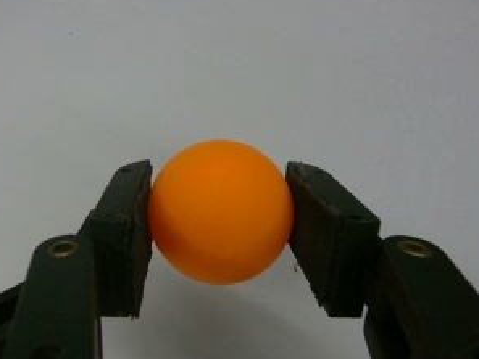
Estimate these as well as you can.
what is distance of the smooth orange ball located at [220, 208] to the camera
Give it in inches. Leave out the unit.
3.0
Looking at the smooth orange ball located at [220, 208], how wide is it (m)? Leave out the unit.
0.034
